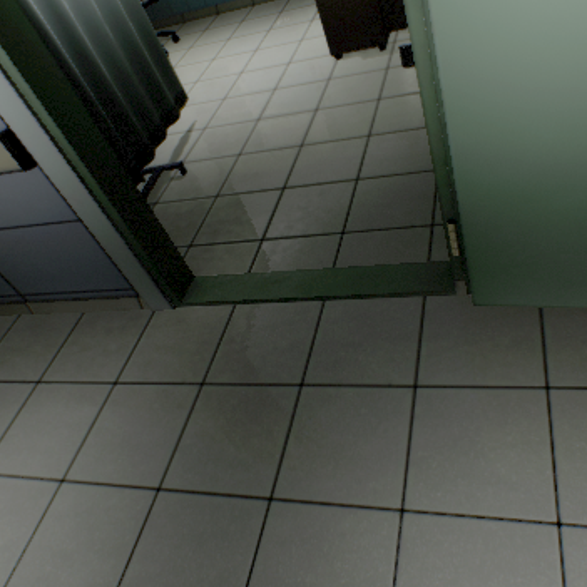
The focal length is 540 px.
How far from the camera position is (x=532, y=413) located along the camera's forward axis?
6.24 feet

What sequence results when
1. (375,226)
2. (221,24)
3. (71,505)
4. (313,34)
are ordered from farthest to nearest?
(221,24) > (313,34) > (375,226) > (71,505)

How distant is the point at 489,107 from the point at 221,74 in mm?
4225

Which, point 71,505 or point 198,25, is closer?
point 71,505

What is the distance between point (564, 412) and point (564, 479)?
0.25 metres

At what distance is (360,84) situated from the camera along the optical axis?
419 centimetres

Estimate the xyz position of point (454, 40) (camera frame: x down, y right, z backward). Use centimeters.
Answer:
(-73, 47, -149)

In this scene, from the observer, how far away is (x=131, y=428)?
2515mm

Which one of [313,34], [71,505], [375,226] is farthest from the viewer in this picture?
[313,34]

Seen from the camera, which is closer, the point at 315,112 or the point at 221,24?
the point at 315,112

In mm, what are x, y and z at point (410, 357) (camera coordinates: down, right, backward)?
(268, 509, -2258)

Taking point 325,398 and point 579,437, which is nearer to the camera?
point 579,437

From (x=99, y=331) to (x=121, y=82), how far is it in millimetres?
1802

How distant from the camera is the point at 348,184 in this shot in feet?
10.8

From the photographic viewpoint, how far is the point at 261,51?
5.41 m

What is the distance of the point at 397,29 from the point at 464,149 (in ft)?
10.3

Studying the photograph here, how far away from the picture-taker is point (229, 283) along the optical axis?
296 centimetres

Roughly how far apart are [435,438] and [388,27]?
3654 mm

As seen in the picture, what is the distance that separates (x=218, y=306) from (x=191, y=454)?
85 centimetres

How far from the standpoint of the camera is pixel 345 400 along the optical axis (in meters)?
2.22

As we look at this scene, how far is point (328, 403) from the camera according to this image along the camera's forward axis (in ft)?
7.35

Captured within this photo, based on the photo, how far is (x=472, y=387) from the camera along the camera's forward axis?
2061 mm

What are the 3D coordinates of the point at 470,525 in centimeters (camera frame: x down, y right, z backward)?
(76, 59, -173)
